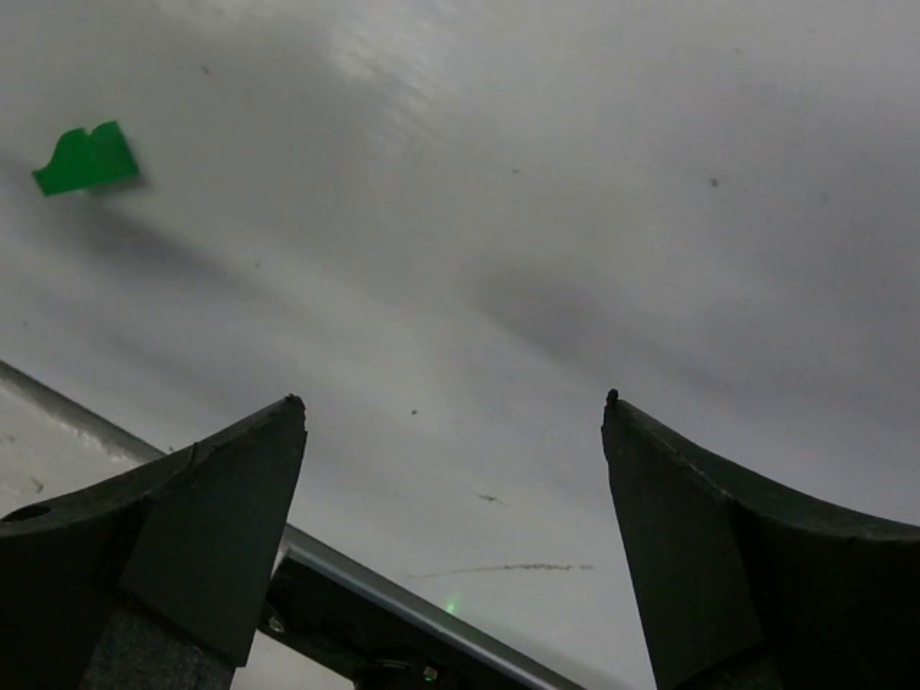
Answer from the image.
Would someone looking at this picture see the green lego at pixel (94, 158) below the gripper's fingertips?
Nope.
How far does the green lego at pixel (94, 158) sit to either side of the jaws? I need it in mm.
Left 125 mm.
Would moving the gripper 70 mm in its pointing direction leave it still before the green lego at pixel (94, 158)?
Yep.
